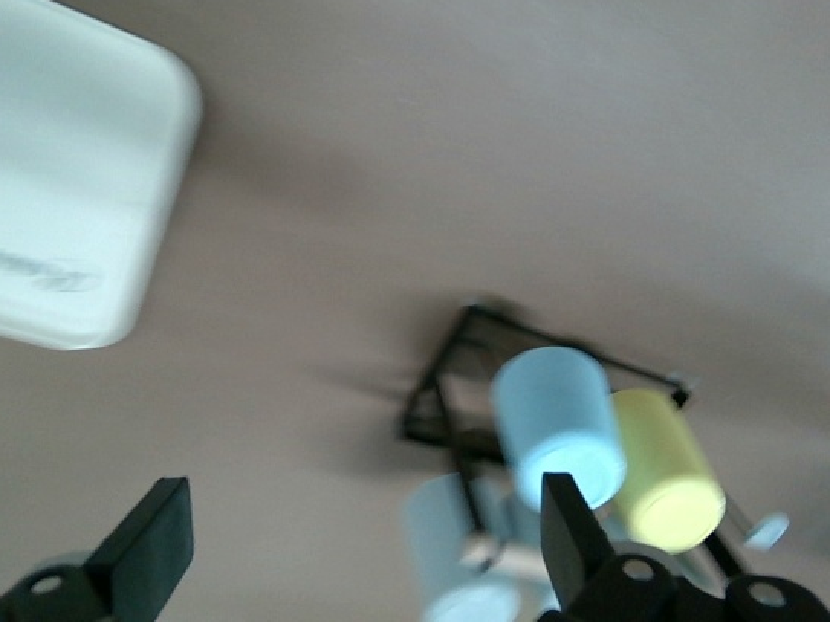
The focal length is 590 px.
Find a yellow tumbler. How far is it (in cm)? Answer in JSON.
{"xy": [665, 471], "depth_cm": 35.4}
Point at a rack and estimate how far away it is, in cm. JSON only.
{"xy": [442, 408], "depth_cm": 44.1}
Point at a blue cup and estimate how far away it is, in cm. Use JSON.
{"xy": [560, 424], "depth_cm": 33.2}
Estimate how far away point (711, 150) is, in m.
0.433
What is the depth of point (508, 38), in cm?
37.7
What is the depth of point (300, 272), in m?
0.427
